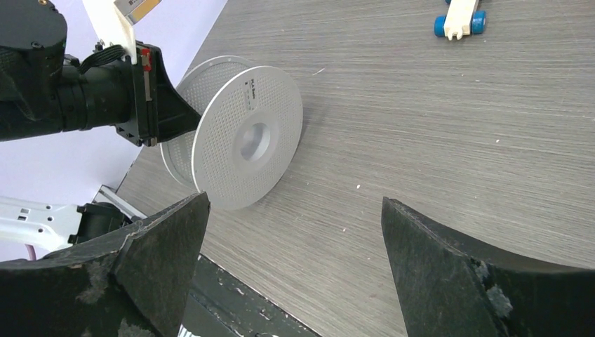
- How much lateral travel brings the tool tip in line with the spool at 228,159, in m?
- Left 0.082 m.
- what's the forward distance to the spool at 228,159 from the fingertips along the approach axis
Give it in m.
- Approx. 0.158 m.
